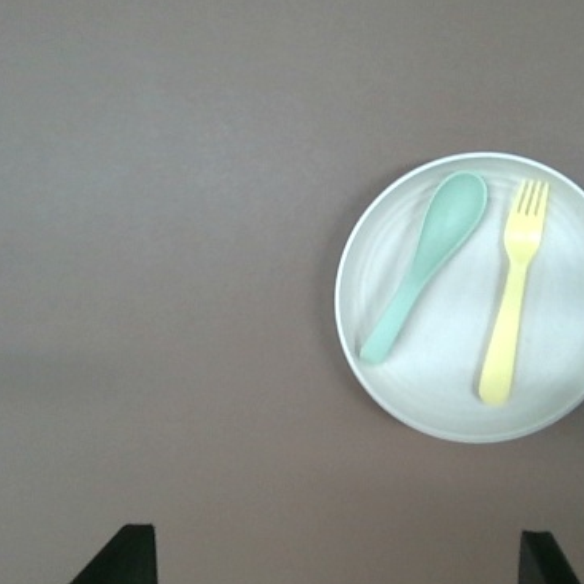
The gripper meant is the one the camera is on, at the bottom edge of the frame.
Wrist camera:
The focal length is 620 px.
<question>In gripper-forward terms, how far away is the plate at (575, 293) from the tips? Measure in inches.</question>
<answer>11.1 inches</answer>
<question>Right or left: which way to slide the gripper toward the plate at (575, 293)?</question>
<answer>right</answer>
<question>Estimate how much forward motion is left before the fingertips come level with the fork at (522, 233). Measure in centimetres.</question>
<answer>27.4 centimetres</answer>
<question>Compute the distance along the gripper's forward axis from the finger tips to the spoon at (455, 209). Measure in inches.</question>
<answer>10.4 inches</answer>
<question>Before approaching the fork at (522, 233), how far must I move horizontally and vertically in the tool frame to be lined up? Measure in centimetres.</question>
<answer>11.1 centimetres to the right, 10.7 centimetres up</answer>
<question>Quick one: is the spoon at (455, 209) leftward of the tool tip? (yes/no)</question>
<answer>no</answer>
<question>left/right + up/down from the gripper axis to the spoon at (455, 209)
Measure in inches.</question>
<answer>2.5 inches to the right, 4.8 inches up</answer>
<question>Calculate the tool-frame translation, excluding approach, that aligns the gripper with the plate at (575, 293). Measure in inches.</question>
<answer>5.9 inches to the right, 2.5 inches up</answer>
